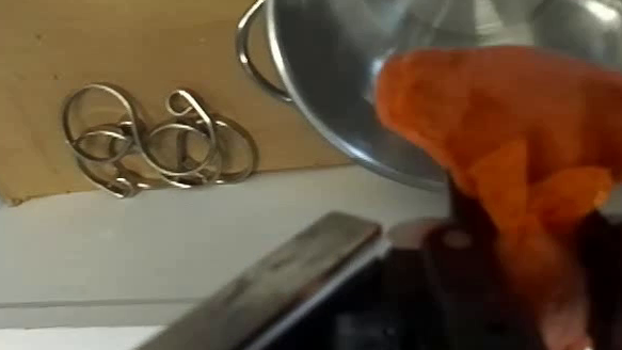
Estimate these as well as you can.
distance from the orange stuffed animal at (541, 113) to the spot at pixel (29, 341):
21 cm
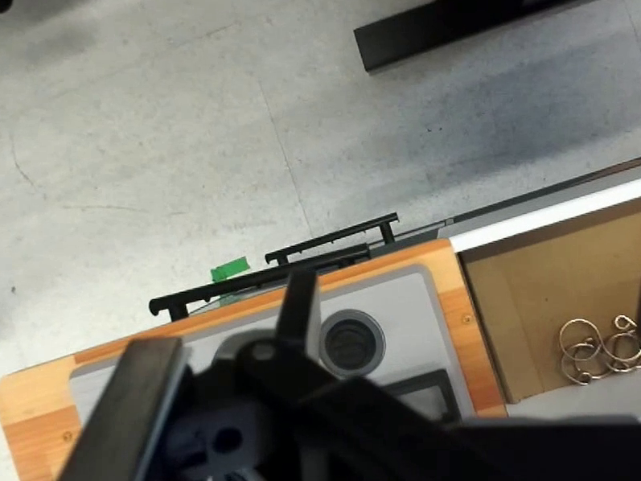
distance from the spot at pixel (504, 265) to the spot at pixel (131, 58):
84 cm
